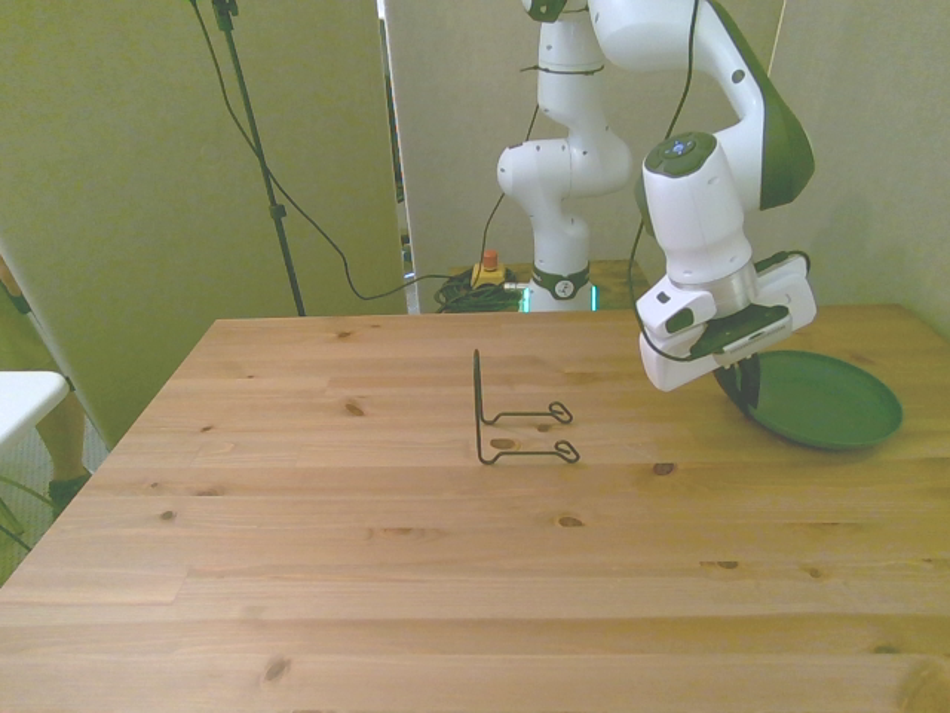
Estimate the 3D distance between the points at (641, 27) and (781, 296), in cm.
34.5
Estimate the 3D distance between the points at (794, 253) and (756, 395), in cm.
17.6
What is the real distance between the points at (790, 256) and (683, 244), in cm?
14.5
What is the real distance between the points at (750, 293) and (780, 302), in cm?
6.5
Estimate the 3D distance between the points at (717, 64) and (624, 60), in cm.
11.3
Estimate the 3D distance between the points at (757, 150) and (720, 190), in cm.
9.6
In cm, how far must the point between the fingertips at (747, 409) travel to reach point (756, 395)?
2.9
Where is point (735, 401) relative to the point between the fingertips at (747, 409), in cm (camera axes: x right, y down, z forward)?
-2.4, -1.1, -2.1
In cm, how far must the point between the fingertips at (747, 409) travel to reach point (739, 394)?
4.0
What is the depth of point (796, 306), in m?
0.642
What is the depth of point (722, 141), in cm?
61.3
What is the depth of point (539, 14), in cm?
81.6
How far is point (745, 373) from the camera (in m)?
0.684
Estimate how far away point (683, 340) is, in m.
0.645
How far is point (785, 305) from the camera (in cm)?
64.0
